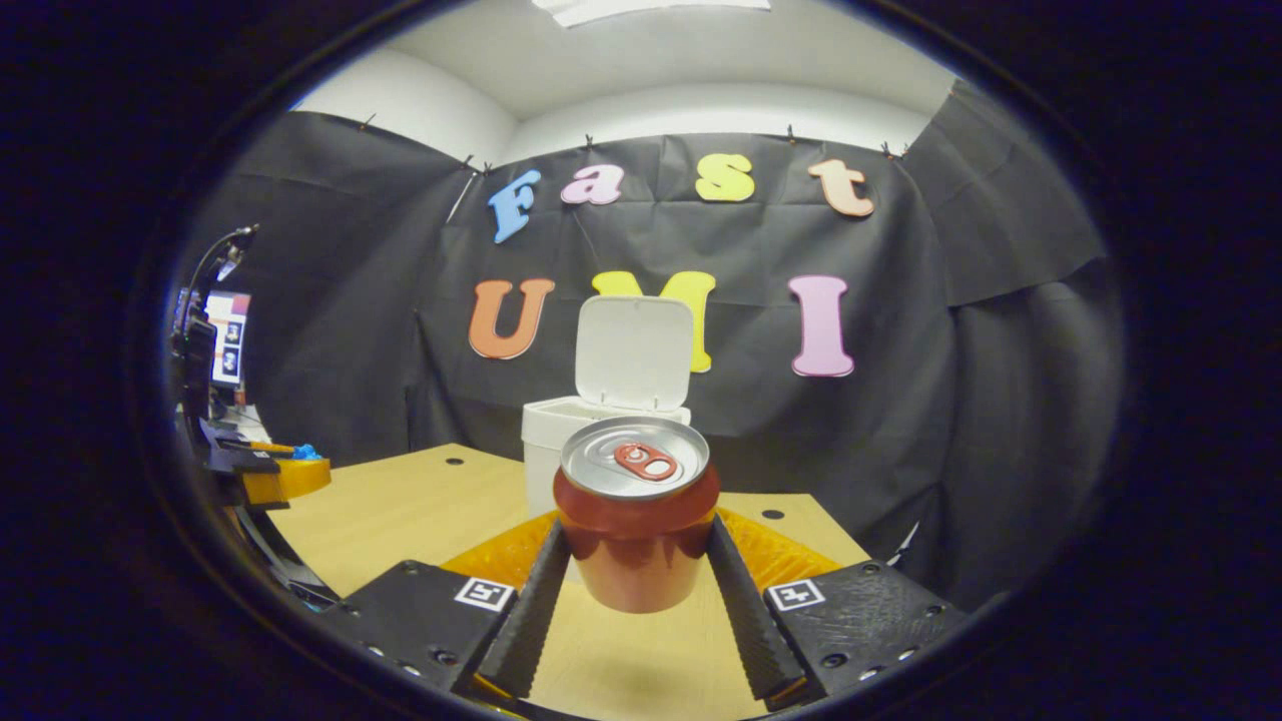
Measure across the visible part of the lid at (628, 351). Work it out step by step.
Physical span ≈ 18.8 cm
Endpoints: (575, 346), (690, 357)
Span in the image = √((690 − 575)² + (357 − 346)²) = 116 px
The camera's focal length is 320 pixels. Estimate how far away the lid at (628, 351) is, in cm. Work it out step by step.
Distance from the camera = focal length × physical span ÷ span in the image = 320 × 18.8 ÷ 116 = 51.9 cm
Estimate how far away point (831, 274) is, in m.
0.696
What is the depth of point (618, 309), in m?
0.506
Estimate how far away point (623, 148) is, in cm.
92.6
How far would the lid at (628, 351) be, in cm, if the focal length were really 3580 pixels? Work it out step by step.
Distance from the camera = focal length × physical span ÷ span in the image = 3580 × 18.8 ÷ 116 = 580.2 cm
